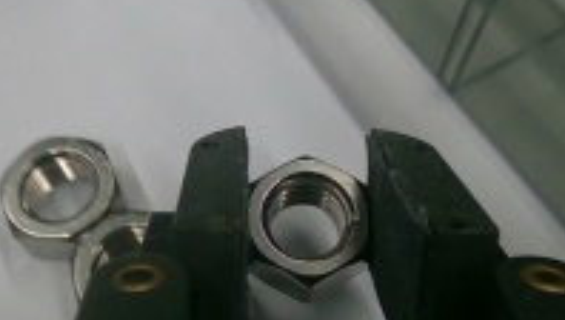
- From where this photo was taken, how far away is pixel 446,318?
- 0.071 m
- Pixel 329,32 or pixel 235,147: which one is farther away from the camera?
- Pixel 329,32
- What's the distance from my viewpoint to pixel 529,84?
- 0.110 m
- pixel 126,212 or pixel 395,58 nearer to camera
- Pixel 126,212
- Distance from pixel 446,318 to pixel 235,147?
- 0.037 m
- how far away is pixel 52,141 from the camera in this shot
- 0.120 m
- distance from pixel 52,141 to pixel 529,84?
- 0.089 m
